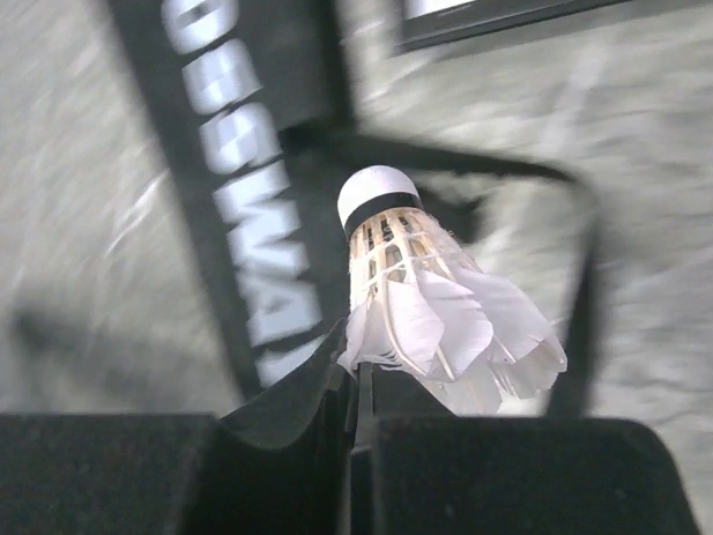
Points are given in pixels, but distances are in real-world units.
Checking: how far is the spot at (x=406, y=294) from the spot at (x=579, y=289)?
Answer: 12.3cm.
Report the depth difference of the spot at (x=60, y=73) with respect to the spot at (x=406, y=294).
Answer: 29.7cm.
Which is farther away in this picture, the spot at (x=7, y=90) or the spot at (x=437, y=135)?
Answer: The spot at (x=7, y=90).
